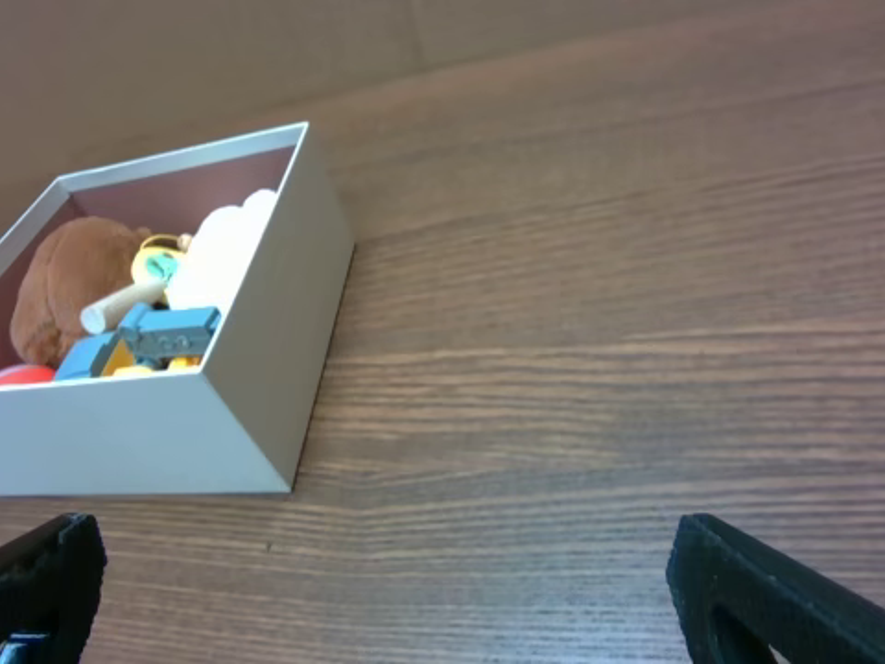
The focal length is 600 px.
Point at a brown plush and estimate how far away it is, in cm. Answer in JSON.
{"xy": [78, 270], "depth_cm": 33.8}
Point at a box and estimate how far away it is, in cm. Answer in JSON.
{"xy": [196, 432], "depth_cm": 25.4}
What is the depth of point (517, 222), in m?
0.382
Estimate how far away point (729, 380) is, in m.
0.261
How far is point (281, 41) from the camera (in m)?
0.594
